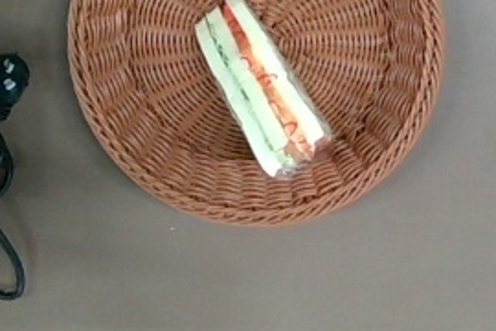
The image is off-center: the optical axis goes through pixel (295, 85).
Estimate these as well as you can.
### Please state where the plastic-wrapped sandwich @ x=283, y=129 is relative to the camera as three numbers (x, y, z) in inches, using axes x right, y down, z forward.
(-0.3, 1.2, 19.7)

